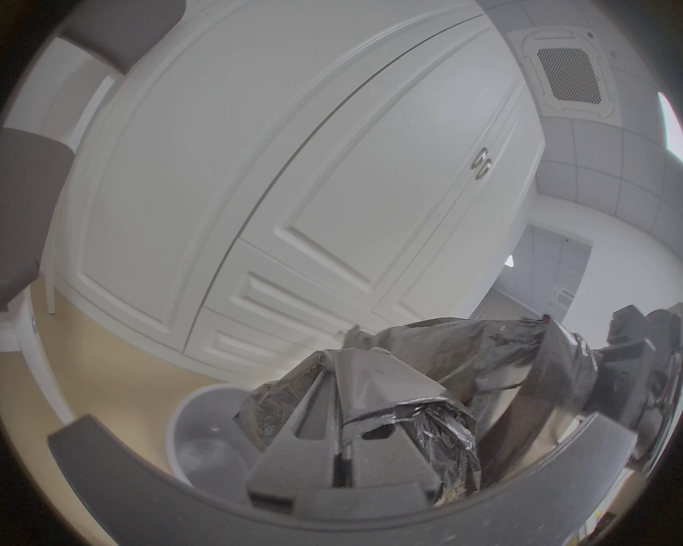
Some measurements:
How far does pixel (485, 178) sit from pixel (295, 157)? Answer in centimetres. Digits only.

60.9

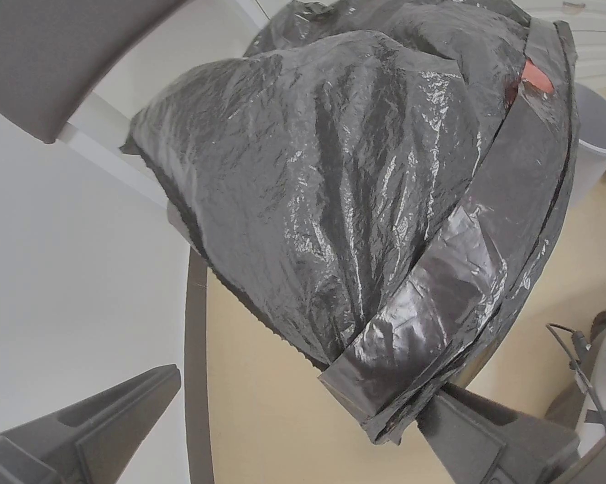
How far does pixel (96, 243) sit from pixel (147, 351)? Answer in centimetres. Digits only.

32.3

